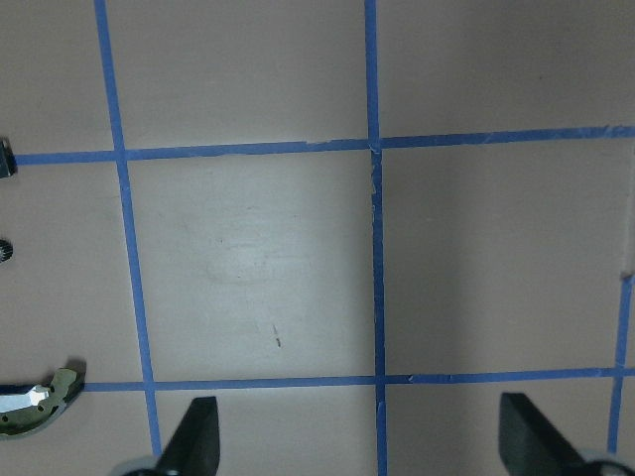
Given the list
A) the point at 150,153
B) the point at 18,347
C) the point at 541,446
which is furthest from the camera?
the point at 18,347

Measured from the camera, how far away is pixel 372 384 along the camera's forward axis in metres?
0.475

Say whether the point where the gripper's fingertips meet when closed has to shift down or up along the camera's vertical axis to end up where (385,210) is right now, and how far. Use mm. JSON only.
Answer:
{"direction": "up", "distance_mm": 85}

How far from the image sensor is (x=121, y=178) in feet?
1.441

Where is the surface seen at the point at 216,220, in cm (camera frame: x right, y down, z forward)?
(-10.0, -1.9, 44.5)

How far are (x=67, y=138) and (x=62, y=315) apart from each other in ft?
0.588

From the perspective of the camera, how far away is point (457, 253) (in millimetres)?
445

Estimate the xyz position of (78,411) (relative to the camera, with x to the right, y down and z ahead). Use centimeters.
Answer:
(-25.8, 18.3, 49.1)

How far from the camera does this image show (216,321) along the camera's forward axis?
466mm

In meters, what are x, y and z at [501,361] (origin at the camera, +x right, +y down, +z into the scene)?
(0.184, 0.123, 0.466)

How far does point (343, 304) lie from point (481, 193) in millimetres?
170

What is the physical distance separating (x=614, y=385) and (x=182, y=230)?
0.462 m

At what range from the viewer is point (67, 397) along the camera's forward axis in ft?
1.508

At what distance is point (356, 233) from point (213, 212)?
0.139 meters

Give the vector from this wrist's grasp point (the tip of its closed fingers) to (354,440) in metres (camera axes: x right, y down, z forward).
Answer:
(0.024, 0.156, 0.328)

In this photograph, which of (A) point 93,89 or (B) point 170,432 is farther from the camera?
(B) point 170,432

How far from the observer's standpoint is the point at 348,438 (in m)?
0.488

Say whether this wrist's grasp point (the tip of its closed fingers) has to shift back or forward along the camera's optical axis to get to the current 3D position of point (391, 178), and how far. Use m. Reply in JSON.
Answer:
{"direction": "forward", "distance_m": 0.272}

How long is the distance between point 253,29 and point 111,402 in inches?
15.83

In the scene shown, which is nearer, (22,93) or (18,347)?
(22,93)

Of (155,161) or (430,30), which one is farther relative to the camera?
(155,161)

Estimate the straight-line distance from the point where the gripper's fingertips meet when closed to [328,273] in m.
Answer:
0.293

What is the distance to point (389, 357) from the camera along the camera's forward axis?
0.468 m

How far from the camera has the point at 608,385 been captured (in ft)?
1.532

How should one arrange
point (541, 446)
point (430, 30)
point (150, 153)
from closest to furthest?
point (541, 446)
point (430, 30)
point (150, 153)

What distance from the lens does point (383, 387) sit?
475 millimetres

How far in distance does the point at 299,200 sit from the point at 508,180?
0.197m
